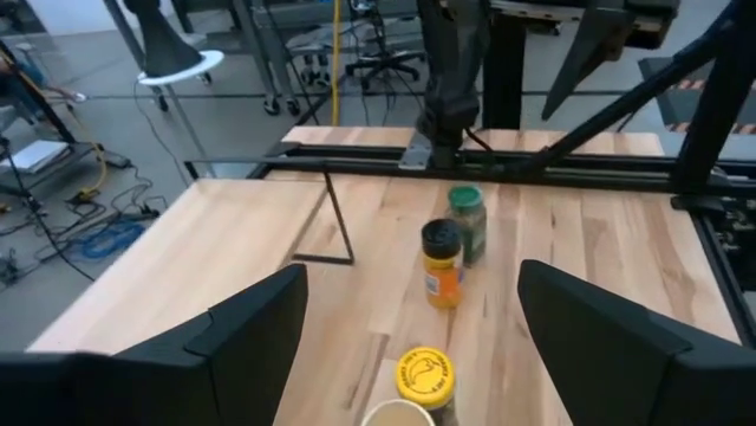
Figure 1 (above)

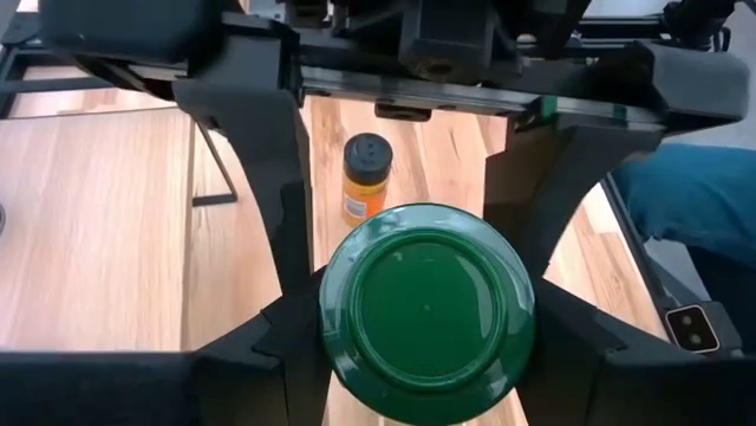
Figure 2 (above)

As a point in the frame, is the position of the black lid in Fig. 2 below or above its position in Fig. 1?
above
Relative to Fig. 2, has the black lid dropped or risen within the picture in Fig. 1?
dropped
